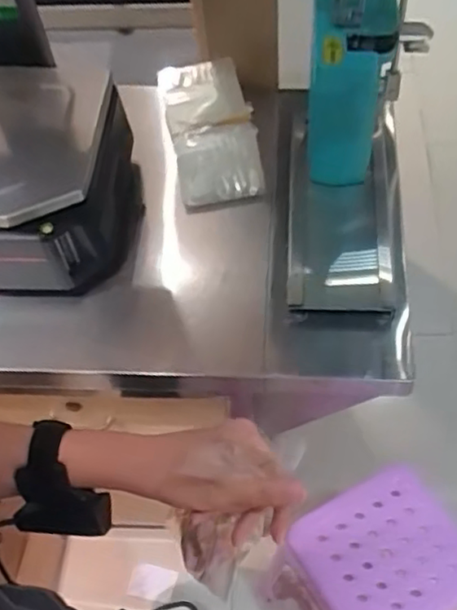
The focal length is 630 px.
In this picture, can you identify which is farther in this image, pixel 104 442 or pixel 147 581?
pixel 147 581

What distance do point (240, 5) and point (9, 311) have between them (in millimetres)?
784

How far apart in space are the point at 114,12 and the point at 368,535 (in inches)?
79.74

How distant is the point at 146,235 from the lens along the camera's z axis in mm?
1117

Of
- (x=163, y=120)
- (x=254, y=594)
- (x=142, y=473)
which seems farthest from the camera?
(x=254, y=594)

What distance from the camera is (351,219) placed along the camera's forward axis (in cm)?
109.6

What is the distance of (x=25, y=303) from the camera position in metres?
0.946

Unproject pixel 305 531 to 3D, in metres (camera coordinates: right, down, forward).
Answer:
(0.131, 0.382, 0.997)

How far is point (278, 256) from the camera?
104.2 cm

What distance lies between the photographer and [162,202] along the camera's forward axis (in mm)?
1092

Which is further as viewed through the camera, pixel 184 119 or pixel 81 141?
pixel 184 119

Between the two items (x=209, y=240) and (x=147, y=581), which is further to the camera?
(x=147, y=581)

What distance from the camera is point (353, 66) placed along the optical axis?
74.3 cm

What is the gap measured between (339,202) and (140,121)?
0.360 metres

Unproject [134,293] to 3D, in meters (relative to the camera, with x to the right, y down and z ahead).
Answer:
(-0.134, -0.009, 0.955)

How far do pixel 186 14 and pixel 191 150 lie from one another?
1.340 metres

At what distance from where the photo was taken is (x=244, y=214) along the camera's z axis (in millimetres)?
1031

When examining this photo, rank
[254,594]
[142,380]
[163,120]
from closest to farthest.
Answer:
[142,380]
[163,120]
[254,594]

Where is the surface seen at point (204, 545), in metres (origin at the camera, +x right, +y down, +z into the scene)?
(-0.021, 0.212, 0.527)

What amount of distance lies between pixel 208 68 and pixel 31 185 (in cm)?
35.9

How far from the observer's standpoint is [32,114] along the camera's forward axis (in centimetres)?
105.9

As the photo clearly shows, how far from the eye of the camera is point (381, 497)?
3.371 ft

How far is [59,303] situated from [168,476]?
54.6 cm
